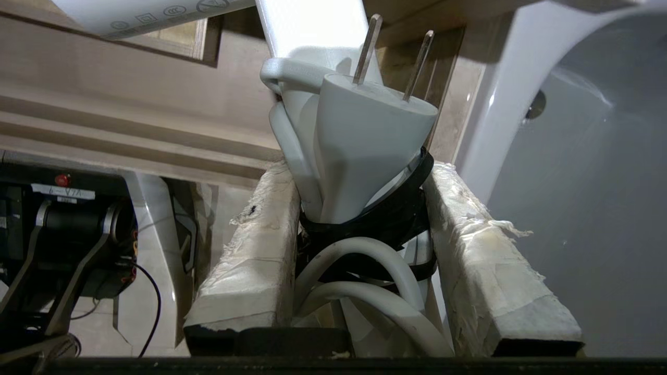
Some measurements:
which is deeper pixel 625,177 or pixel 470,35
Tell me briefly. When pixel 625,177 and pixel 470,35 are compared by camera distance, the farther is pixel 625,177.
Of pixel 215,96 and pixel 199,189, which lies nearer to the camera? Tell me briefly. Looking at pixel 215,96 and pixel 199,189, the camera sits closer to pixel 215,96.
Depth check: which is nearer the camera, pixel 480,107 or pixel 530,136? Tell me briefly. Of pixel 480,107 and pixel 530,136, nearest the camera position is pixel 480,107.
